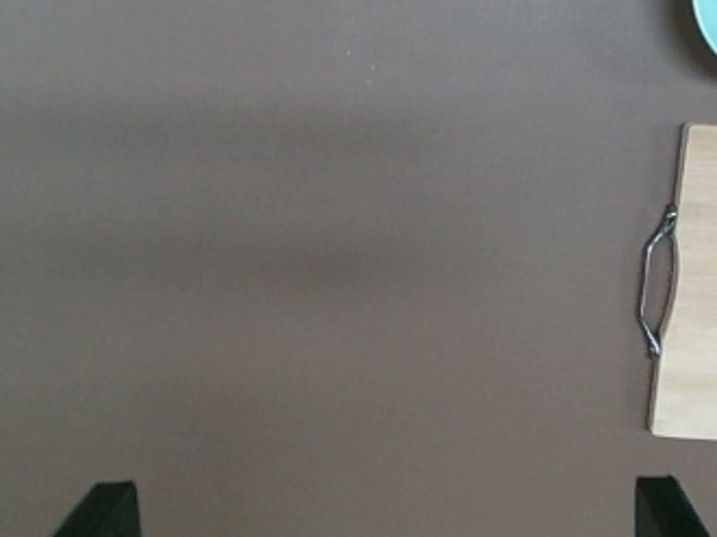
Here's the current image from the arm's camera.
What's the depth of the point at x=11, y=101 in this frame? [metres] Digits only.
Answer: 0.623
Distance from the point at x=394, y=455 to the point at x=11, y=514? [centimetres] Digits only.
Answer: 31.6
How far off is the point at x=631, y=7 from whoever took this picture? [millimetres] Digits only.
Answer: 546
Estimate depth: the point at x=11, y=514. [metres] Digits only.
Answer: 0.728
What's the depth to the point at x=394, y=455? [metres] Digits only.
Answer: 0.667
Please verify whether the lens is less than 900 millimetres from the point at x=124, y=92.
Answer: yes
